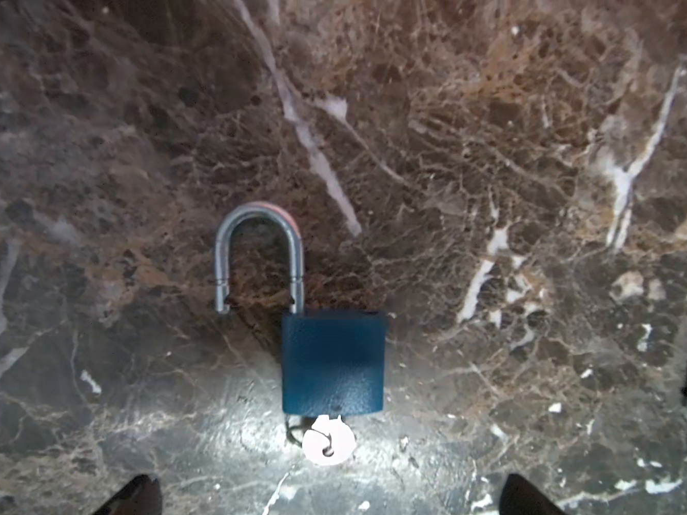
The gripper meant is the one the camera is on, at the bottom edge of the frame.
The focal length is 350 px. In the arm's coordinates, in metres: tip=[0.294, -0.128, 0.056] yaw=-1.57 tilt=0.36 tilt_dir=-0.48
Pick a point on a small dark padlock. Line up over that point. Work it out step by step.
Small dark padlock: at (333, 361)
Spot straight below the gripper: (306, 420)
Offset right in the image ≈ 0.009 m
Offset up in the image ≈ 0.025 m
Image right, in the arm's axes = (cos(yaw), sin(yaw)) = (cos(-1.57), sin(-1.57)) = (0.001, -1.000)
Image up, in the arm's axes = (-sin(yaw), cos(yaw)) = (1.000, 0.001)
Move = offset right × image right + offset up × image up = 0.009 × (0.001, -1.000) + 0.025 × (1.000, 0.001) = (0.025, -0.009) m
Target = tip + move = (0.294, -0.128) + (0.025, -0.009) = (0.319, -0.137) m
Length of the move = √(0.025² + (-0.009)²) = 0.027 m
Lined up before the move (within 0.02 m)? 0.027 ≥ 0.02, so no
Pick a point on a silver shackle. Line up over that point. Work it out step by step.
Silver shackle: at (254, 210)
Spot straight below the gripper: (306, 420)
Offset right in the image ≈ -0.017 m
Offset up in the image ≈ 0.075 m
Image right, in the arm's axes = (cos(yaw), sin(yaw)) = (cos(-1.57), sin(-1.57)) = (0.001, -1.000)
Image up, in the arm's axes = (-sin(yaw), cos(yaw)) = (1.000, 0.001)
Move = offset right × image right + offset up × image up = -0.017 × (0.001, -1.000) + 0.075 × (1.000, 0.001) = (0.075, 0.017) m
Target = tip + move = (0.294, -0.128) + (0.075, 0.017) = (0.369, -0.111) m
Length of the move = √(0.075² + 0.017²) = 0.077 m
Lined up before the move (within 0.02 m)? 0.077 ≥ 0.02, so no
